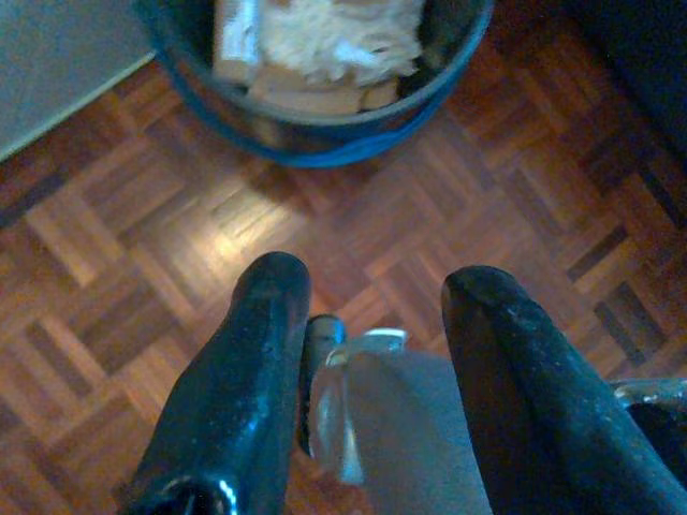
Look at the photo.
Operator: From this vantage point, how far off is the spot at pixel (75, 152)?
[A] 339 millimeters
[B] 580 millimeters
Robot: B
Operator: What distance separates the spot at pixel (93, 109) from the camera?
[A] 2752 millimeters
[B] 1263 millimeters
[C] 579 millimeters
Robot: C
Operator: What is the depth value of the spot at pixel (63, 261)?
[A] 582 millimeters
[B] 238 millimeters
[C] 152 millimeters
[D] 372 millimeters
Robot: A
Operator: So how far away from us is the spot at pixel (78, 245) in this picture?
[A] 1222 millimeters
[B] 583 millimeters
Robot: B
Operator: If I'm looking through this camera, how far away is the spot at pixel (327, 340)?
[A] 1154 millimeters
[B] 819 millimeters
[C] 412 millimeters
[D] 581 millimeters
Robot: D
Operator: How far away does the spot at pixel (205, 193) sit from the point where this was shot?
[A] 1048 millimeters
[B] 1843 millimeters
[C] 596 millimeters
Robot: C
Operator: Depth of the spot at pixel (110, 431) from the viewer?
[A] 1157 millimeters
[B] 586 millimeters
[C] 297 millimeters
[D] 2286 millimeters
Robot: B
